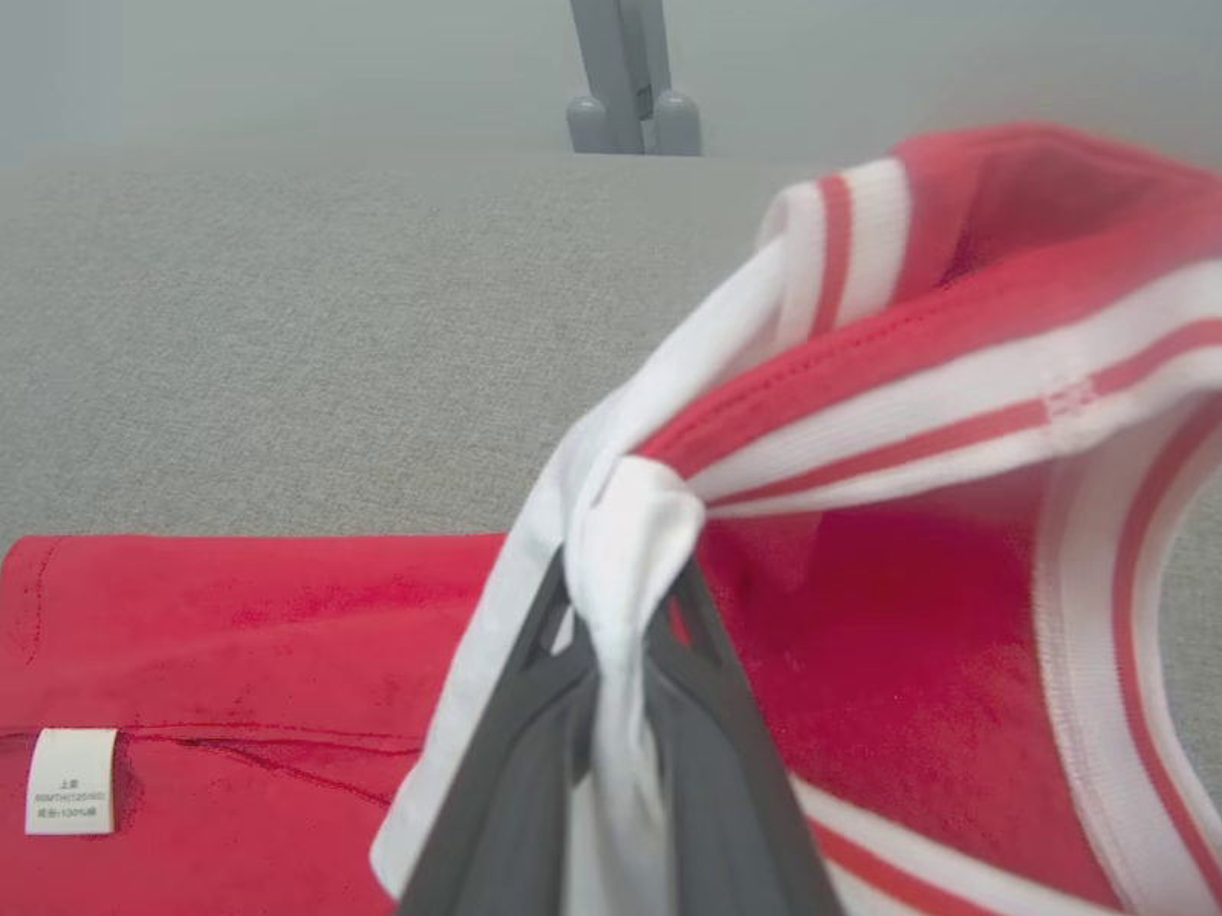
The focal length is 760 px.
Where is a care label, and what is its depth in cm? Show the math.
Location: (71, 782)
Opposite edges: (69, 835), (71, 730)
Size in the image = √((71 − 69)² + (835 − 730)²) = 105 px
Real size ≈ 3.1 cm
Depth = focal length × real size / size in the image = 760 × 3.1 / 105 = 22.4 cm
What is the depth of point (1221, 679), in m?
0.208
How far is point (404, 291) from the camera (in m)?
0.356
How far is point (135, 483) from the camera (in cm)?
31.4
